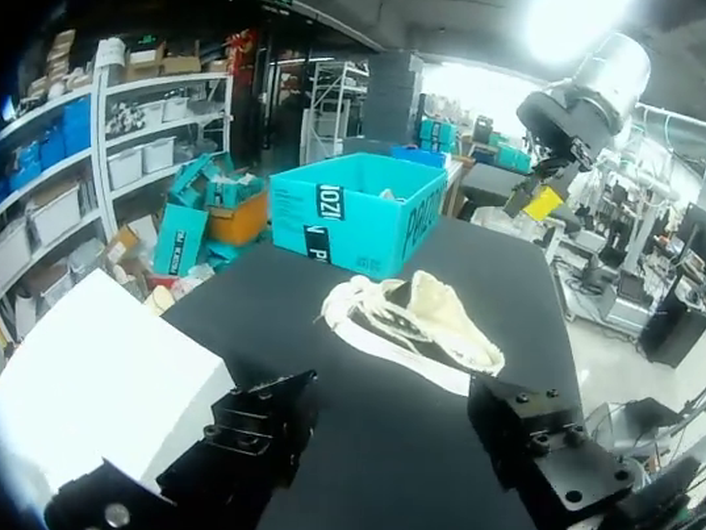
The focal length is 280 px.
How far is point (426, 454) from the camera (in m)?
0.258
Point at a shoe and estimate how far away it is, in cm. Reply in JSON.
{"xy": [413, 322], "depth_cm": 29.8}
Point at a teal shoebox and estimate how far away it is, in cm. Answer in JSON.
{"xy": [331, 216], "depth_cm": 49.0}
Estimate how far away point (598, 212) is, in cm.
263.6
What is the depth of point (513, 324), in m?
0.465
